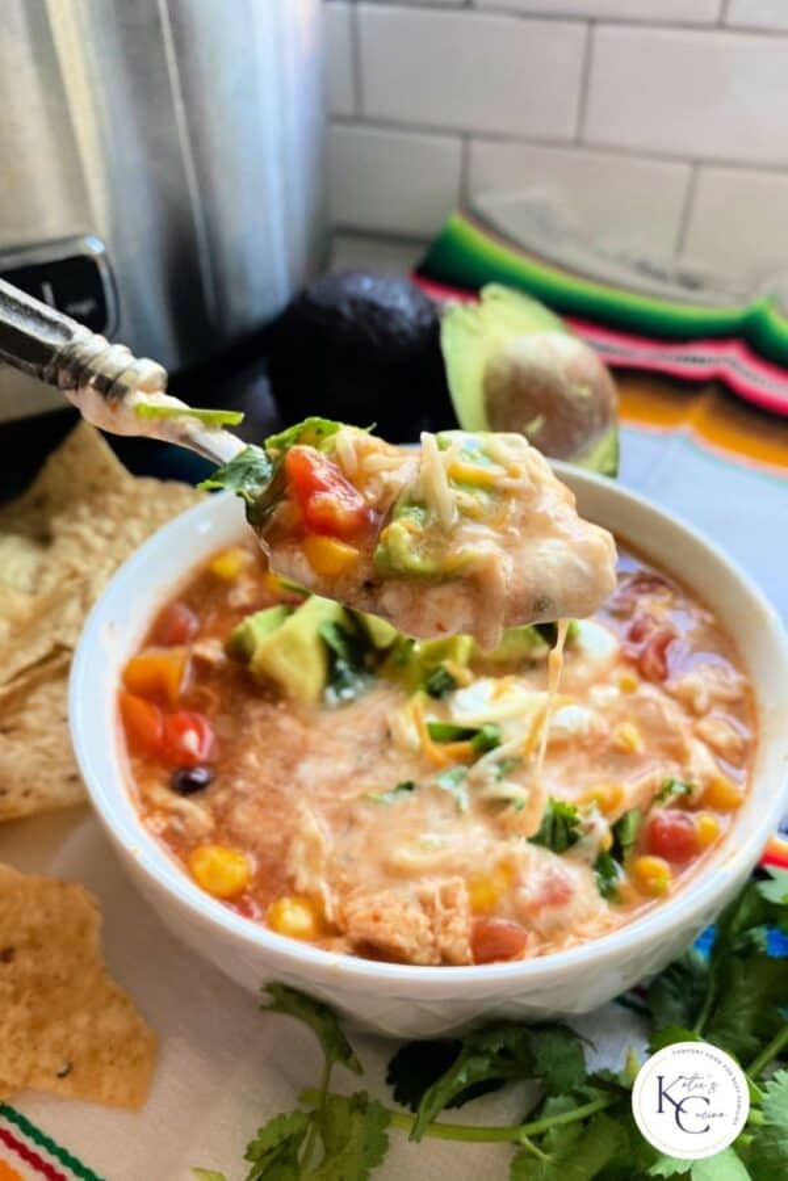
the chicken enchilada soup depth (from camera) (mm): 464
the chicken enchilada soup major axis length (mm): 153
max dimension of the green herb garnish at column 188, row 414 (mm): 23
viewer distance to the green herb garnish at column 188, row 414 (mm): 403
